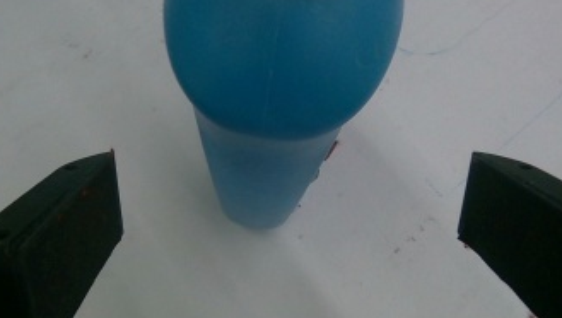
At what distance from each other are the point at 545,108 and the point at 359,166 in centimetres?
13.9

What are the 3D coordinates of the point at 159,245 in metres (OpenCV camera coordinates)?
(-0.072, 0.051, 0.215)

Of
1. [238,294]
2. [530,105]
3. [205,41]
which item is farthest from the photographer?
[530,105]

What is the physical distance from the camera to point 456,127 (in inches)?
9.97

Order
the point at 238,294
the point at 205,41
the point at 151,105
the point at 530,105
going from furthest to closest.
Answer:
the point at 530,105 > the point at 151,105 > the point at 238,294 > the point at 205,41

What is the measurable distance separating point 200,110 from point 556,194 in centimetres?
7.4

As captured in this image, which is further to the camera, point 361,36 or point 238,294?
point 238,294

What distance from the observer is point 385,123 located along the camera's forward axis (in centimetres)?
25.0

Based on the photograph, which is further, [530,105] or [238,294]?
[530,105]

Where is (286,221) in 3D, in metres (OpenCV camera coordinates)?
(0.003, 0.037, 0.226)

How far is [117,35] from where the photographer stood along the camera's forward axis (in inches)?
9.89

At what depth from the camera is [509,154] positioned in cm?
25.1

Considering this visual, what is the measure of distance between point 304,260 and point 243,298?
0.04 meters

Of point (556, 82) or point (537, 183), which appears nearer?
point (537, 183)

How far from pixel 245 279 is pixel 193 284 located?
0.03 meters

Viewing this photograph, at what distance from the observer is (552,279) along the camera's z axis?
0.08m

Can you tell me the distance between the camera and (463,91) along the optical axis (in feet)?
0.86

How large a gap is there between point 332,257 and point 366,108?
100 mm

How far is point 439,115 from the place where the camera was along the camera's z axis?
10.03 inches

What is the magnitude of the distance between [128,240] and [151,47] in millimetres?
132

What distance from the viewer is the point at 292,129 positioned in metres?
0.08

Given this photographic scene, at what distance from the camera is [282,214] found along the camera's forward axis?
0.18 m

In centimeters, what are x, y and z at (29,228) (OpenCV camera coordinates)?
(-4.3, 1.2, 6.0)
